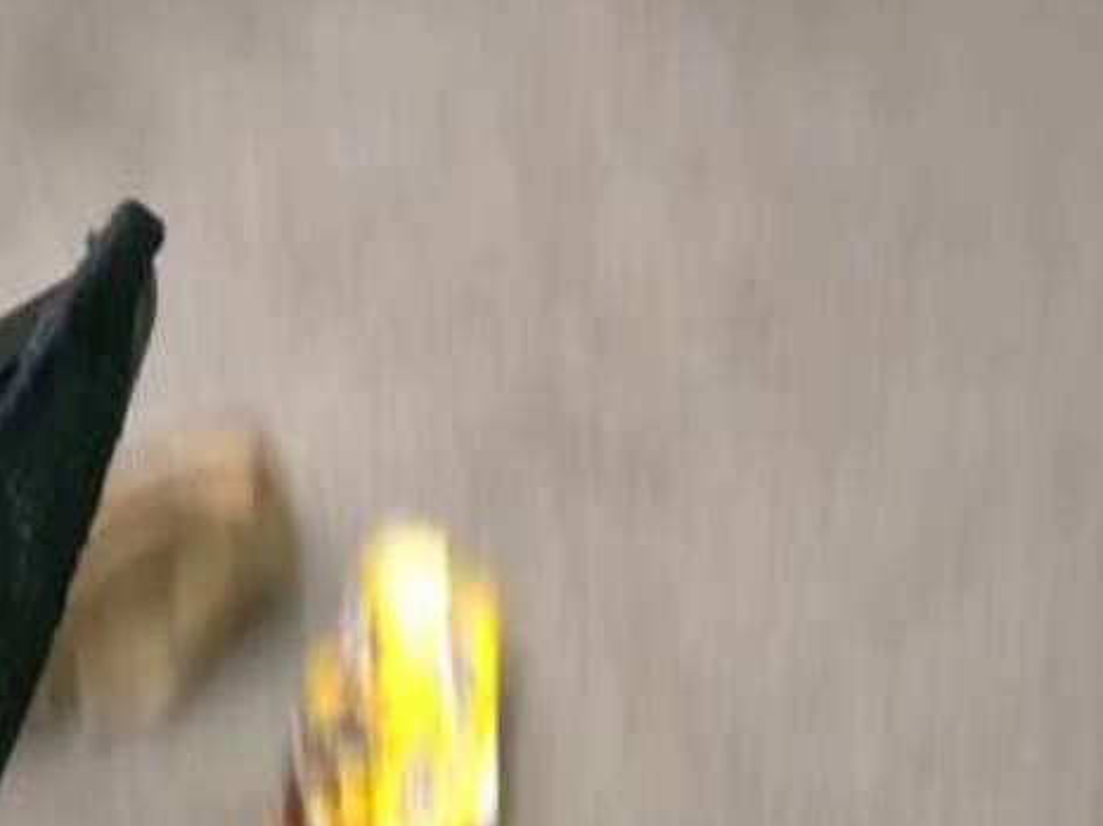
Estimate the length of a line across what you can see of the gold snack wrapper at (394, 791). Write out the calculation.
True size ≈ 7.2 cm
Edges: (293, 765), (496, 819)
Apparent size = √((496 − 293)² + (819 − 765)²) = 210 px
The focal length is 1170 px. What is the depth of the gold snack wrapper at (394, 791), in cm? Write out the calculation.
Depth = focal length × true size / apparent size = 1170 × 7.2 / 210 = 40.1 cm
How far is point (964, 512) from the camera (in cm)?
48.6
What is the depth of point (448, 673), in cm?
40.6
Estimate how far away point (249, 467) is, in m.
0.452
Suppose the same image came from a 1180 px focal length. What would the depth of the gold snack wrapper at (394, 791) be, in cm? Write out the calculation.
Depth = focal length × true size / apparent size = 1180 × 7.2 / 210 = 40.5 cm
